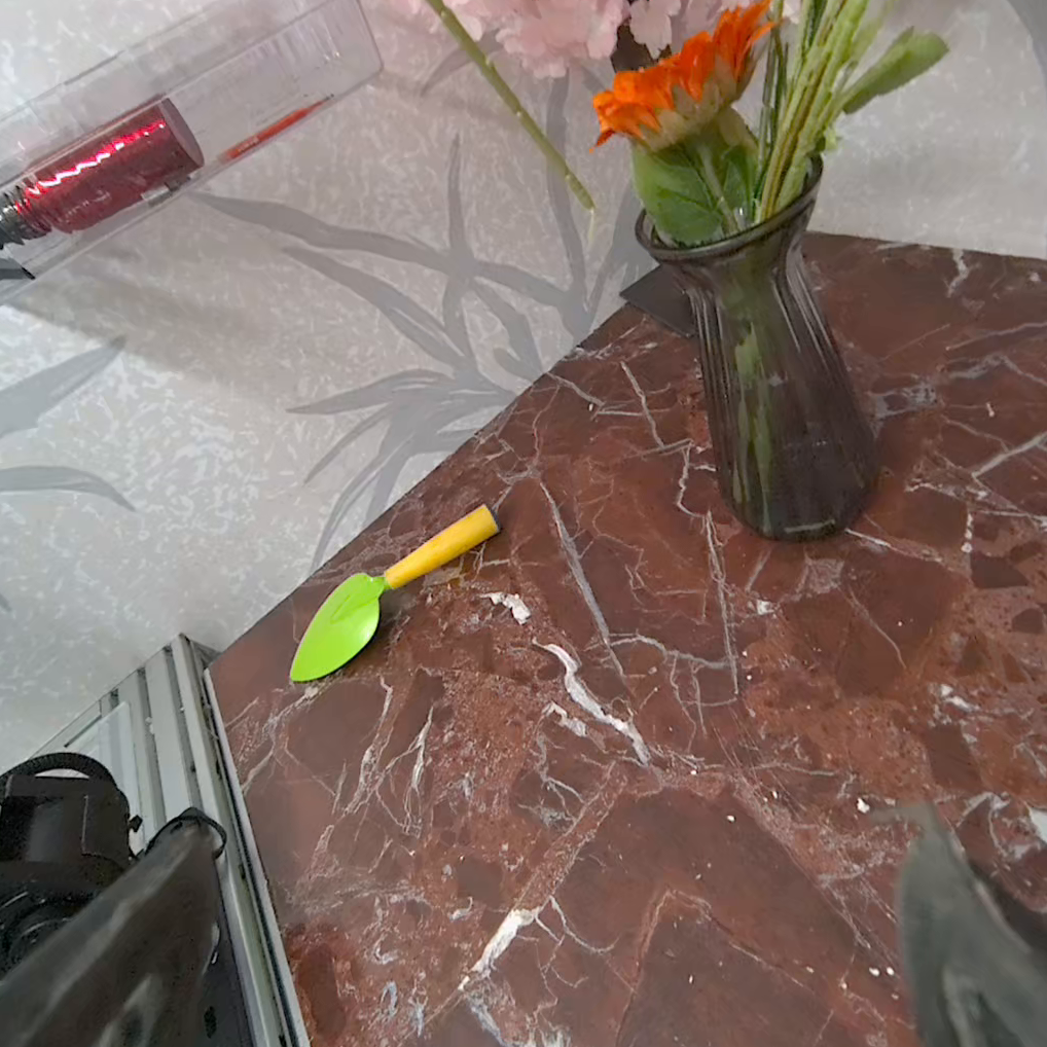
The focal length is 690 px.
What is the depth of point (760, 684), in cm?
40.6
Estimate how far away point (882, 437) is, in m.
0.492
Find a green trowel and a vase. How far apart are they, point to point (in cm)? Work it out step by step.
Green trowel: at (343, 626), depth ≈ 57.5 cm
Vase: at (789, 425), depth ≈ 41.4 cm
Offset across the image ≈ 34.7 cm
Depth offset = 57.5 − 41.4 = 16.1 cm
Straight-line distance = √(offset across the image² + depth offset²) = √(34.7² + 16.1²) = 38.3 cm
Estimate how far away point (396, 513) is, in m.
0.680
